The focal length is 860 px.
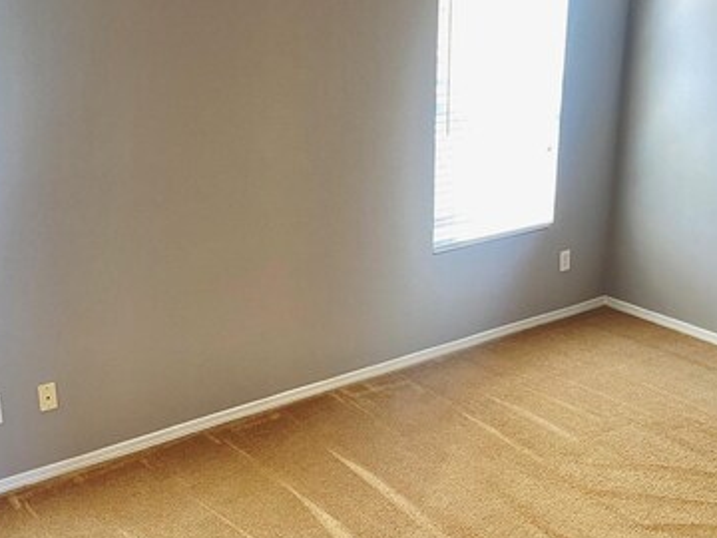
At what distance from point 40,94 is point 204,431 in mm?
1490

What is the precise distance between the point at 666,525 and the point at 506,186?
1.98 metres

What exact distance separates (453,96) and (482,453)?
1.65 meters

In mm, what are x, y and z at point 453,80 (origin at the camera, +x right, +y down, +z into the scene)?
(438, -871, 3964)

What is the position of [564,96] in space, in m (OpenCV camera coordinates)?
(1.05, -0.88, 4.38)

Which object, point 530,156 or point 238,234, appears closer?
point 238,234

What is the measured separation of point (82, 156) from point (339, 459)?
1.48 meters

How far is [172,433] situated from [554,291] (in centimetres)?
227

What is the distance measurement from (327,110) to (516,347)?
1.63 meters

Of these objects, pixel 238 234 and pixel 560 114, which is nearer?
pixel 238 234

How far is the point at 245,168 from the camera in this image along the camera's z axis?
3404mm

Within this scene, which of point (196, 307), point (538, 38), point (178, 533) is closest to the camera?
point (178, 533)

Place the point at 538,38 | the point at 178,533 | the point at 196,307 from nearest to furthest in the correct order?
the point at 178,533
the point at 196,307
the point at 538,38

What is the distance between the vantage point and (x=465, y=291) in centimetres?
430

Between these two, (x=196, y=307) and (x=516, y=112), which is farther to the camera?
(x=516, y=112)

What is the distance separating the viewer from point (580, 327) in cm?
462

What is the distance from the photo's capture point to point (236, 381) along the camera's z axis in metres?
3.63

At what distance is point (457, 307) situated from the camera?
4.29 metres

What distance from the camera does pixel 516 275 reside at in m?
4.51

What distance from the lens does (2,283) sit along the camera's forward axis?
298cm

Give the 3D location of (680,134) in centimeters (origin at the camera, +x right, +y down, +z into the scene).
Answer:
(164, -69, 437)

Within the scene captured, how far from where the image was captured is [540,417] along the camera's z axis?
3.64 meters

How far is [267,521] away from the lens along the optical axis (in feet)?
9.65
